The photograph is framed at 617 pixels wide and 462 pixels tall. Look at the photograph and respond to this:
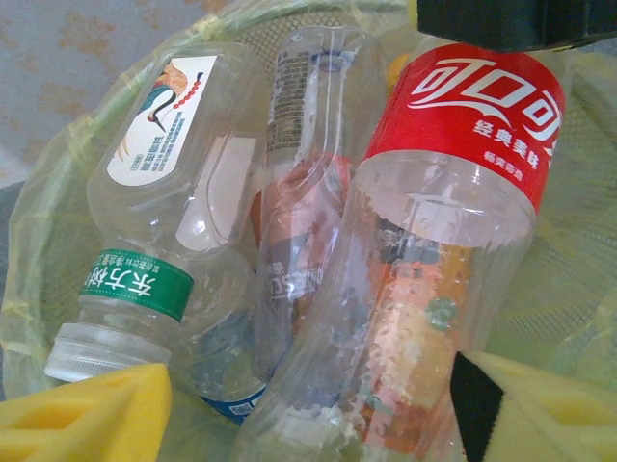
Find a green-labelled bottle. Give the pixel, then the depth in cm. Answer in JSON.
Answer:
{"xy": [165, 192], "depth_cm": 15.0}

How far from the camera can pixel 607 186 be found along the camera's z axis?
0.165m

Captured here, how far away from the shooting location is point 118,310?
13.2cm

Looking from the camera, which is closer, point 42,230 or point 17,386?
point 17,386

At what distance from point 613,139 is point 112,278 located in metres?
0.208

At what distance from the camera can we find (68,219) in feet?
0.567

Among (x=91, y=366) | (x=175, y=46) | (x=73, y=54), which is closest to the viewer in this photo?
(x=91, y=366)

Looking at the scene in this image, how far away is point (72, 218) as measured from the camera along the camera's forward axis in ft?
0.572

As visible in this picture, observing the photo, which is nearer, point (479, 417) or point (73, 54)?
point (479, 417)

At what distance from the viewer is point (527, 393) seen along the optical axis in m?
0.068

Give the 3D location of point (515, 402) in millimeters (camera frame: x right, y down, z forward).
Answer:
(36, 30, 65)

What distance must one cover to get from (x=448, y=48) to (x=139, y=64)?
159mm

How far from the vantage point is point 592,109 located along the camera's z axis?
0.164m

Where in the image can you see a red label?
(463,126)

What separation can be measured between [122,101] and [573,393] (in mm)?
214

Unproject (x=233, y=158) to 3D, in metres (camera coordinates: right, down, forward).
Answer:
(-0.030, -0.032, 0.165)

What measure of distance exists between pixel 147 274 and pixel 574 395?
0.419ft

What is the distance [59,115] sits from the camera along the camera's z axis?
18.74 inches

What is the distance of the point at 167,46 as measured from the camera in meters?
0.205
